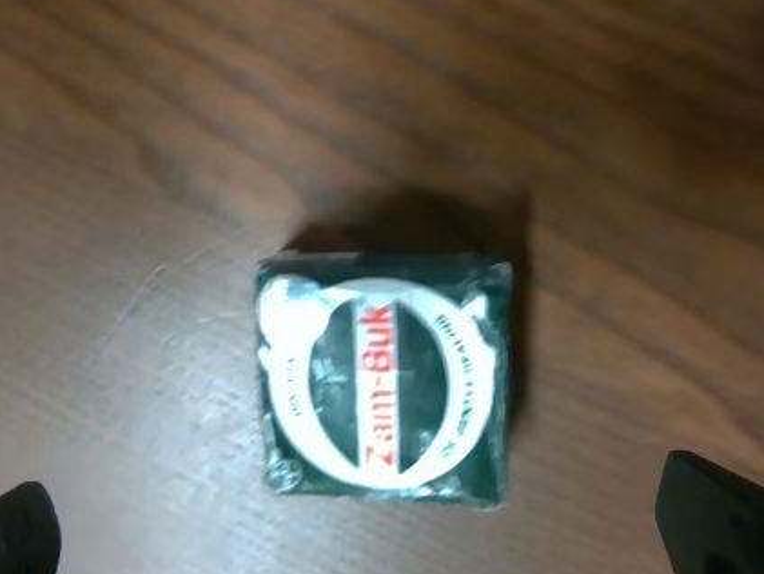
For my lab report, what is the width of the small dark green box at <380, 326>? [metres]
Approximately 0.06 m.

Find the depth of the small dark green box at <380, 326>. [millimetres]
Approximately 144 mm.

